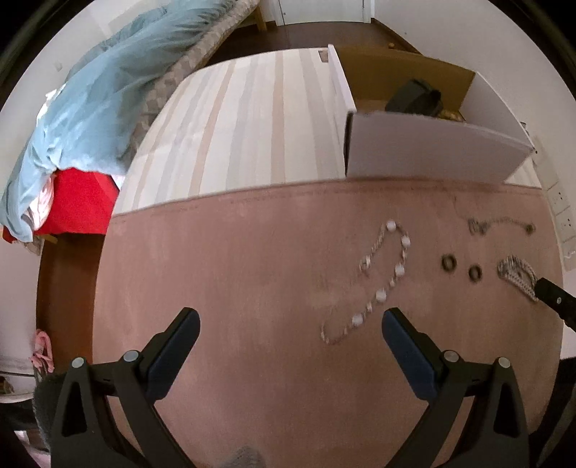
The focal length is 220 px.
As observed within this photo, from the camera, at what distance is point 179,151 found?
21.8 cm

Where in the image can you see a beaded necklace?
(379, 295)

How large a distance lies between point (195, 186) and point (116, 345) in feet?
0.608

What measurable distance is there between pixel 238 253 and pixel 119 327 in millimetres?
153

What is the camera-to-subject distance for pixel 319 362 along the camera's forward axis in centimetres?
13.4

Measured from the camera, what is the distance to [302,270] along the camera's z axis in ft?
0.510

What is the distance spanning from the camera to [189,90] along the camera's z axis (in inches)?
10.65

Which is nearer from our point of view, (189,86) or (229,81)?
(229,81)

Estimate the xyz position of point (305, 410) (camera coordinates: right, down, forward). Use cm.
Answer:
(1.1, 11.7, 12.3)

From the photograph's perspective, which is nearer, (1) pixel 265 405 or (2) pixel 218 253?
(1) pixel 265 405

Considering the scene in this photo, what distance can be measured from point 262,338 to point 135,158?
0.284 metres

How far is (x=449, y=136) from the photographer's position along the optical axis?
10.8 centimetres

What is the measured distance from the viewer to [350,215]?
163 millimetres

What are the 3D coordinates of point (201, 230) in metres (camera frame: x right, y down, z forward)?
(-0.076, -0.012, 0.179)

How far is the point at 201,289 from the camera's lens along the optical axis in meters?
0.162

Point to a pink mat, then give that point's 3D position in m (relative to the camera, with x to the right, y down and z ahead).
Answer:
(251, 270), at (-0.028, 0.019, 0.161)

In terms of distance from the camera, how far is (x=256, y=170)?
0.620ft

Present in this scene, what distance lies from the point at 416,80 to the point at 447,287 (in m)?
0.188

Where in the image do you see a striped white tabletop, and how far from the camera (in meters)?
[233, 125], 0.216 meters
